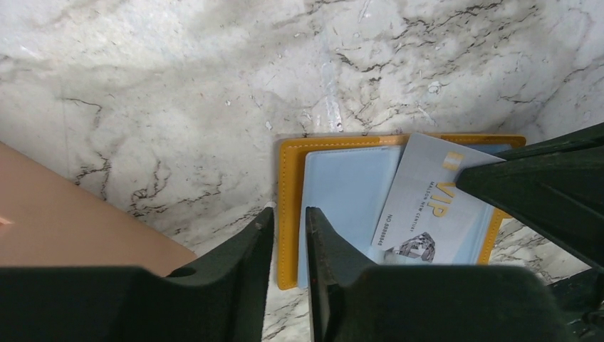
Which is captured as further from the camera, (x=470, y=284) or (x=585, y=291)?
(x=585, y=291)

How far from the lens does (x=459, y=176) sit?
0.177 m

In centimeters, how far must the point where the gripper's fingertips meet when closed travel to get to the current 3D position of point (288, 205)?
3.4

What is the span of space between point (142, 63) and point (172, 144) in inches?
1.57

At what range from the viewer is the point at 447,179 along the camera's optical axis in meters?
0.180

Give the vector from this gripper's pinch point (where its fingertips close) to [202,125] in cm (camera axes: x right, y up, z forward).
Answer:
(-4.5, 4.4, 0.7)

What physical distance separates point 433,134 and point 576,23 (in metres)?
0.108

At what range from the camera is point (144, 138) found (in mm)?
152

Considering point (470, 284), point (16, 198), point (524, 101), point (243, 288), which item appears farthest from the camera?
point (524, 101)

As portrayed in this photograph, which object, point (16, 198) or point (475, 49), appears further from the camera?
point (475, 49)

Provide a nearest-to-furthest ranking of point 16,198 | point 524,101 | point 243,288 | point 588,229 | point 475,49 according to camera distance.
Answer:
point 243,288 → point 16,198 → point 588,229 → point 475,49 → point 524,101

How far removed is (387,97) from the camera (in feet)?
0.574

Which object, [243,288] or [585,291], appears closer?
[243,288]

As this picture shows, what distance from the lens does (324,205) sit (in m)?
0.188

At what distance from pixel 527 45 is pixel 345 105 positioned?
119 mm

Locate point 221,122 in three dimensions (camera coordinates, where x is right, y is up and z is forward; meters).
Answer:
(-0.043, 0.027, 0.158)

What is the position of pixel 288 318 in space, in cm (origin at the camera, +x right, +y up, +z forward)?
(-1.2, -10.4, 22.3)

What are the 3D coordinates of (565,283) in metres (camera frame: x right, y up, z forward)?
(0.251, -0.105, 0.294)

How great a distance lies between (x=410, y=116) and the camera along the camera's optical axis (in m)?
0.183

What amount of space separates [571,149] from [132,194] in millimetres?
220

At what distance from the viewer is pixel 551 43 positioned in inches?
7.36

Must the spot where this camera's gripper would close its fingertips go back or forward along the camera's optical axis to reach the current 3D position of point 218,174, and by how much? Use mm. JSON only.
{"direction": "forward", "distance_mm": 19}

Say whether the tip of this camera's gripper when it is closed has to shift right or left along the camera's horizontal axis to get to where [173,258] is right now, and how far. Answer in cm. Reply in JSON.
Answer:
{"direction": "left", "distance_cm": 6.4}

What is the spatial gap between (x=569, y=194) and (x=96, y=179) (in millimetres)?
232

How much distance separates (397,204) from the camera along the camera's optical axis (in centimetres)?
19.6

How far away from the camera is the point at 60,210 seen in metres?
0.132

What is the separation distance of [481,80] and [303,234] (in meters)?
0.144
